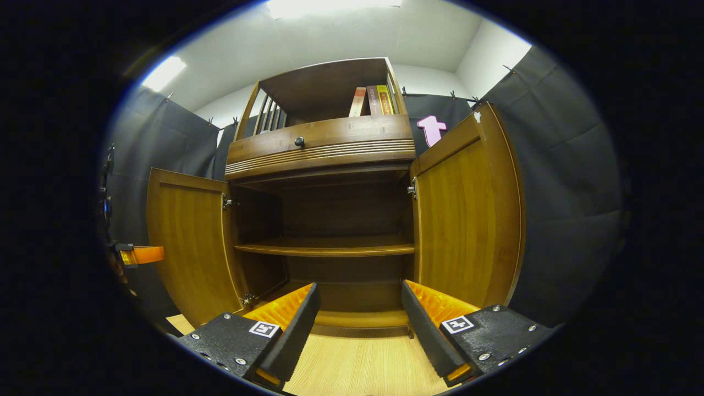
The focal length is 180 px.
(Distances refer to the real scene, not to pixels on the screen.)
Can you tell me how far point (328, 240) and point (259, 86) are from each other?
84.6cm

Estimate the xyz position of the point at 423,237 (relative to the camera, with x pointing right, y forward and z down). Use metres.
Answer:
(0.149, 0.345, 0.086)

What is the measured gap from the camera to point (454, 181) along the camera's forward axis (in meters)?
0.215

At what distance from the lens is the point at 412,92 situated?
101.6 cm

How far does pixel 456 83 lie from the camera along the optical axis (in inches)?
41.76

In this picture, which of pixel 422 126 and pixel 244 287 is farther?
pixel 422 126

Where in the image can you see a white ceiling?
(341, 33)

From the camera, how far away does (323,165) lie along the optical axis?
0.398 meters

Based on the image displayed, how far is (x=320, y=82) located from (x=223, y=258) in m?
0.905

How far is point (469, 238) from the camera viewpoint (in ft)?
0.589

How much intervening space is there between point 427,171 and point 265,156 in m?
0.402

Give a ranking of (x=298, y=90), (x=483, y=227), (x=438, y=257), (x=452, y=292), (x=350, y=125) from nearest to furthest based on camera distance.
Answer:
1. (x=483, y=227)
2. (x=452, y=292)
3. (x=438, y=257)
4. (x=350, y=125)
5. (x=298, y=90)

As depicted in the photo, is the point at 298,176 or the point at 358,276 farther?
the point at 358,276

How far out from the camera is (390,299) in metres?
0.582

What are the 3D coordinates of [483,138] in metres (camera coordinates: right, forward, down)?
(0.134, 0.133, -0.074)

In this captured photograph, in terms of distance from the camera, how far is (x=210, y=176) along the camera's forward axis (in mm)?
851

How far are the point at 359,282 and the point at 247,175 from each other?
69.7 cm

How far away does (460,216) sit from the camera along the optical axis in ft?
0.666
